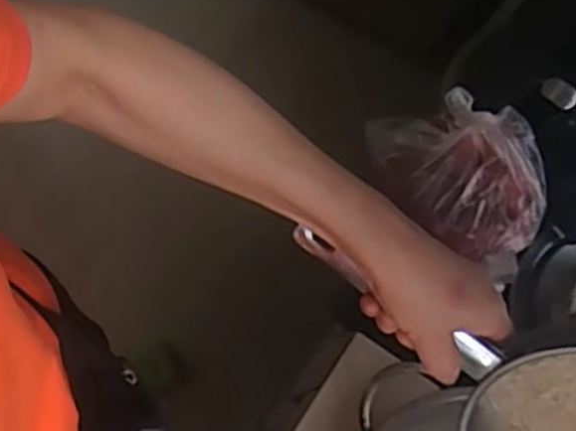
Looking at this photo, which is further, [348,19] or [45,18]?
[348,19]

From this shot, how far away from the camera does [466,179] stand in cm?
69.5

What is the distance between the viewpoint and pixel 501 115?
0.693 meters

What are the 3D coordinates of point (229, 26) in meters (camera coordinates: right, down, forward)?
(-0.162, -0.515, 1.900)

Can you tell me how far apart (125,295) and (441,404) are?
1.104 metres

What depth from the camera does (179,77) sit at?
376mm

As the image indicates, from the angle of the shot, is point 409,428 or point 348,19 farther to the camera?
point 348,19

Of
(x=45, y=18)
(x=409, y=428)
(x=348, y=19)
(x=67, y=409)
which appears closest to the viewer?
(x=45, y=18)

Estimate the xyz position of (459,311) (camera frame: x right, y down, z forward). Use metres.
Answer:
(0.094, 0.054, 0.444)

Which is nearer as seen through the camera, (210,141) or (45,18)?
(45,18)

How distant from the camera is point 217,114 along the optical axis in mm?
385

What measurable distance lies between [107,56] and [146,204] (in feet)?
3.863

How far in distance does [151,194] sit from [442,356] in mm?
1114

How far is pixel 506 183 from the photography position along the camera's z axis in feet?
2.284

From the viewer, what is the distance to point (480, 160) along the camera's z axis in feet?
2.284

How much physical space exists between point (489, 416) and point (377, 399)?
0.310 feet

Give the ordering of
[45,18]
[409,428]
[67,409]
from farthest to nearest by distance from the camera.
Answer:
1. [409,428]
2. [67,409]
3. [45,18]

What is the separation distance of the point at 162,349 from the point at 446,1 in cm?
90.3

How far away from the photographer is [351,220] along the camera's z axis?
40.8cm

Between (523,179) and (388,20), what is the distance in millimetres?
1005

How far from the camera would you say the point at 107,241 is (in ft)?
5.112

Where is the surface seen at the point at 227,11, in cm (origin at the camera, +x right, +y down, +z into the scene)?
(-16.4, -54.6, 186.3)

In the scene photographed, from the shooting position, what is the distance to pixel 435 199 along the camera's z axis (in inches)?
27.49
